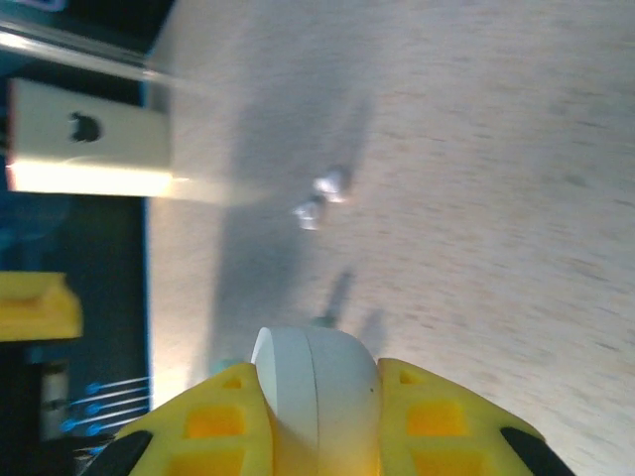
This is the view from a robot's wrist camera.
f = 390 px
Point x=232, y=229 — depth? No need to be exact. around 43 centimeters
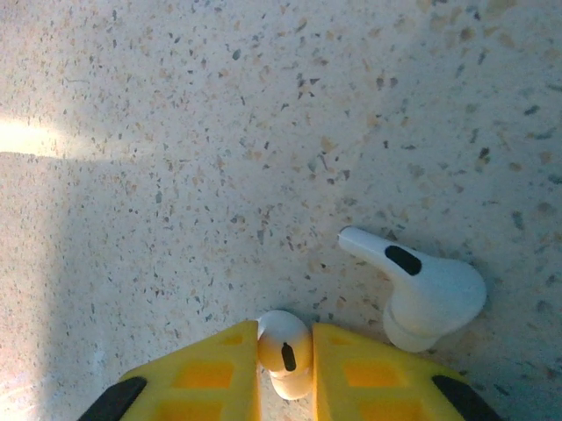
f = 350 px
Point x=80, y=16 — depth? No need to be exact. around 17 centimeters
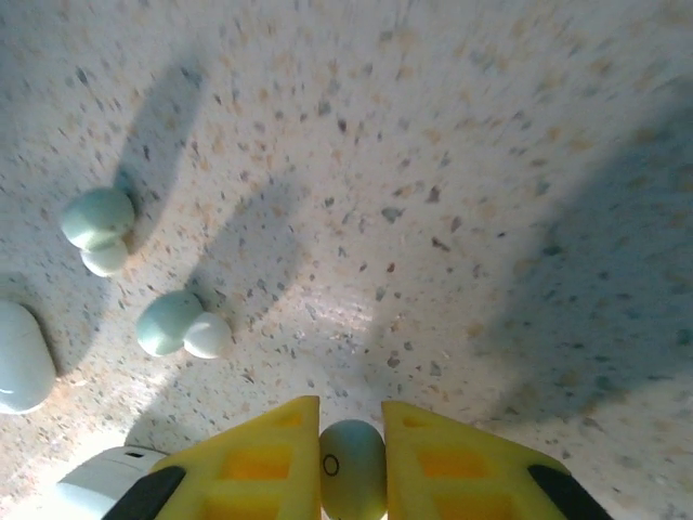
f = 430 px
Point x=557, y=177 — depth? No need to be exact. around 7 centimeters
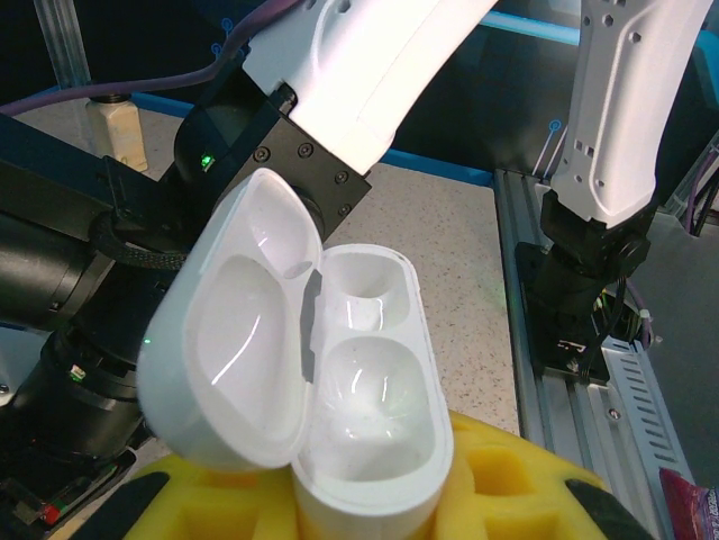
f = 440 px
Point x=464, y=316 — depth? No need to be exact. around 44 centimeters
